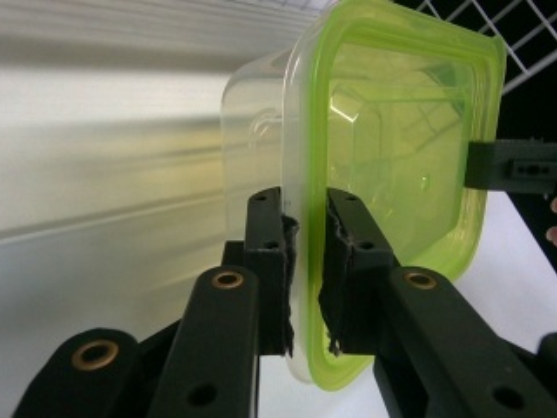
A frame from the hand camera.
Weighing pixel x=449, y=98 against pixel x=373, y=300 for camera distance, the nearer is pixel x=373, y=300.
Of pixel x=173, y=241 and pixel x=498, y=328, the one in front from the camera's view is pixel x=173, y=241.
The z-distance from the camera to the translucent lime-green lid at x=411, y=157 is 19.4 cm.
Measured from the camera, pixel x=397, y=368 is 7.2 cm away.
